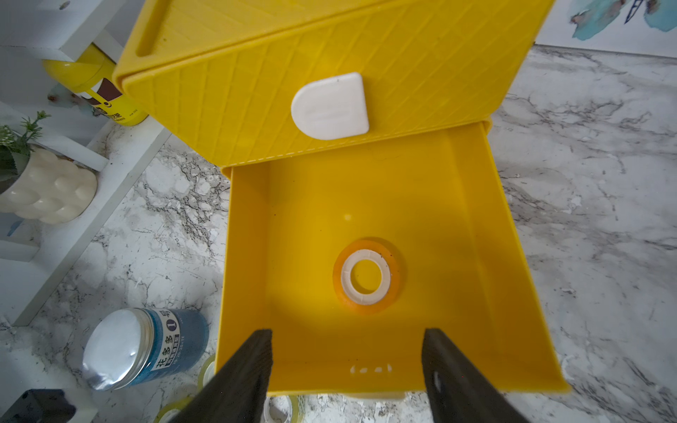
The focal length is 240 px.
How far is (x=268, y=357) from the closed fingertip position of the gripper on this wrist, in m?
0.030

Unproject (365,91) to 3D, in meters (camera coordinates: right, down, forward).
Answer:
(0.012, -0.055, 0.118)

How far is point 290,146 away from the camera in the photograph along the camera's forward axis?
0.494 feet

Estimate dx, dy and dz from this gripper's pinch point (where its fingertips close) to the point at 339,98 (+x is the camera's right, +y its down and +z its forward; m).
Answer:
(-0.001, -0.099, 0.015)

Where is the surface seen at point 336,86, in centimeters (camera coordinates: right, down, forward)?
(-0.2, -5.1, 10.6)

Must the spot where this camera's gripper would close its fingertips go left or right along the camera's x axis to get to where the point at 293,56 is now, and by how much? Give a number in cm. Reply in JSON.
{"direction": "left", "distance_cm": 2.0}

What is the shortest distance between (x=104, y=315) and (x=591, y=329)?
561 millimetres

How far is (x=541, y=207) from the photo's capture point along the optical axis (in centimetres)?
26.0

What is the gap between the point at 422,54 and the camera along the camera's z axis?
0.103 meters

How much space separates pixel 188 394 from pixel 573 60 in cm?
61.9

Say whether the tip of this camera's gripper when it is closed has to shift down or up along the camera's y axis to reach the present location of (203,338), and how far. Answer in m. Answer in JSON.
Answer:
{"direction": "down", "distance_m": 0.090}

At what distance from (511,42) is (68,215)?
0.567m

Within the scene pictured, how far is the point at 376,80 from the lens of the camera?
113 mm

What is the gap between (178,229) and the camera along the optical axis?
0.348 metres

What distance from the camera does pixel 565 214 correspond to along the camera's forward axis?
0.253 metres

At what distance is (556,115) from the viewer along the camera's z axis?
29.5 cm

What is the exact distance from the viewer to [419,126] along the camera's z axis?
14.2 centimetres

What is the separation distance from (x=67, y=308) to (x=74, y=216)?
131 millimetres

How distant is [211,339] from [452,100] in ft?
1.087

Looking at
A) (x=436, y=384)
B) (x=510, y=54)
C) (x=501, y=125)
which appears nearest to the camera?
(x=436, y=384)

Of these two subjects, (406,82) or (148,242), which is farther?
(148,242)

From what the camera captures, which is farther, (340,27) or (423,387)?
(423,387)

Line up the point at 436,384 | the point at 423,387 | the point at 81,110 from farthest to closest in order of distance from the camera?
the point at 81,110 → the point at 423,387 → the point at 436,384

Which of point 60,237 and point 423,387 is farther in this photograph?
point 60,237

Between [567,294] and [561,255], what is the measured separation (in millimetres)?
35

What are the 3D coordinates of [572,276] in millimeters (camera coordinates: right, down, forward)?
(228, 61, 232)

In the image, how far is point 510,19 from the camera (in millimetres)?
92
